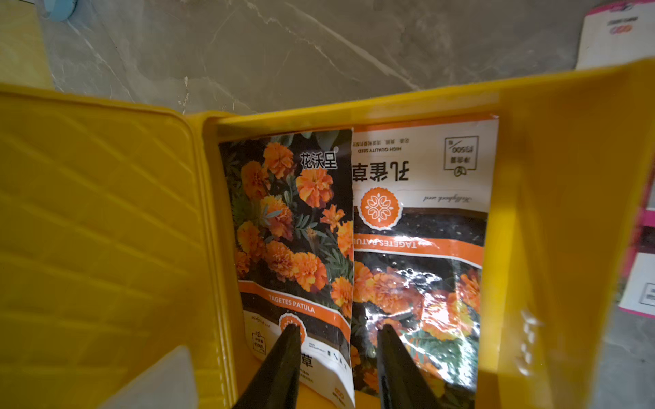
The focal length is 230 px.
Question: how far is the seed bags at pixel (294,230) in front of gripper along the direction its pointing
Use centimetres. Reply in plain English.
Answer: Projected onto the approach axis, the distance from the fingertips to the seed bags at pixel (294,230) comes to 6.6 cm.

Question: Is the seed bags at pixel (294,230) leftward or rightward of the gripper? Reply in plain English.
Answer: Horizontally, the seed bags at pixel (294,230) is offset from the gripper to the left.

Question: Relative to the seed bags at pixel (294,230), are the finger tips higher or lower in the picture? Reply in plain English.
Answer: The finger tips are lower in the picture.

